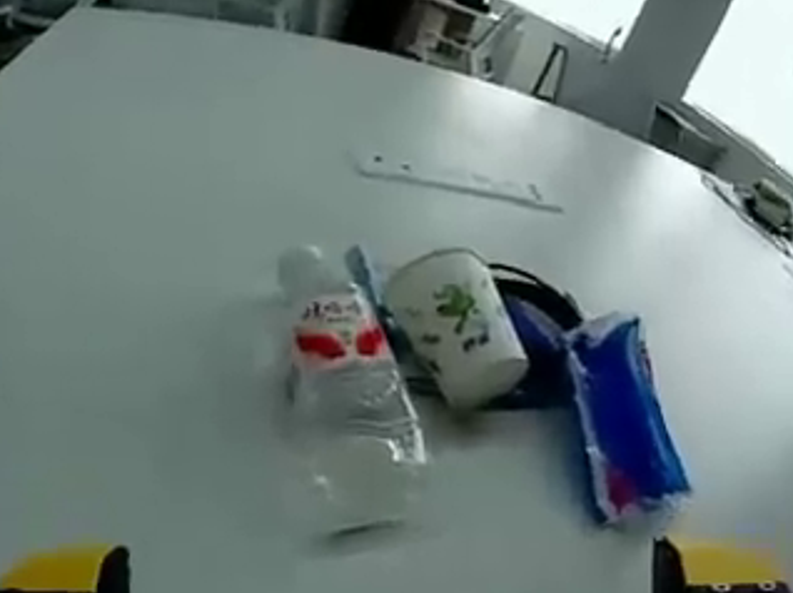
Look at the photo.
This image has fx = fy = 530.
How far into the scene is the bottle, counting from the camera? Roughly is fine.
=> The bottle sits about 28 cm away.
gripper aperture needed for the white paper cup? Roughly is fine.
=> Approximately 6 cm.
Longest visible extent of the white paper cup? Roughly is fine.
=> 9 cm, roughly.
